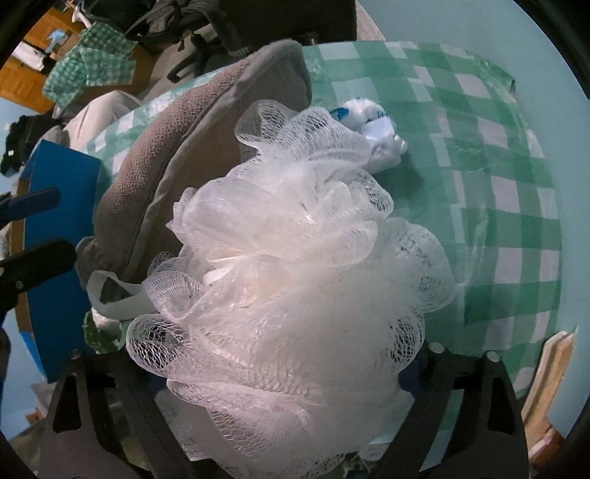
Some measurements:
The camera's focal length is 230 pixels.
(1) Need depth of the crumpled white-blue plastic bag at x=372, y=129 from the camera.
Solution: 113 mm
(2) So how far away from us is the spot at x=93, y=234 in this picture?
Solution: 228 mm
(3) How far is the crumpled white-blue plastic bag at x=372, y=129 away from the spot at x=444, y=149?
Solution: 77 mm
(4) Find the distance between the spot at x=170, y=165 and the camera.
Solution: 91 mm
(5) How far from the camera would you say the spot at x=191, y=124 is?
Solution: 81 mm
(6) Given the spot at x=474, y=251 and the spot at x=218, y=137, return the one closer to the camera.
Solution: the spot at x=218, y=137
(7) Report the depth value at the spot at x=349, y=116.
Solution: 115 mm
